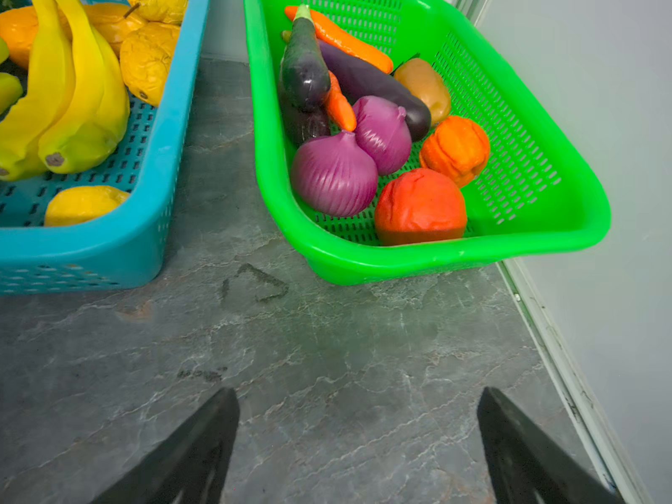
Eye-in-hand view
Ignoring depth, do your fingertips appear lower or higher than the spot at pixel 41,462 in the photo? Higher.
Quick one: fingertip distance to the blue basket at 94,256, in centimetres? 11.1 centimetres.
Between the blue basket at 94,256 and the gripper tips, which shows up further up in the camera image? The blue basket at 94,256.
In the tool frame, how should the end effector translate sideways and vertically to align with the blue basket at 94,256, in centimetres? Left 9.9 centimetres, then up 3.4 centimetres.
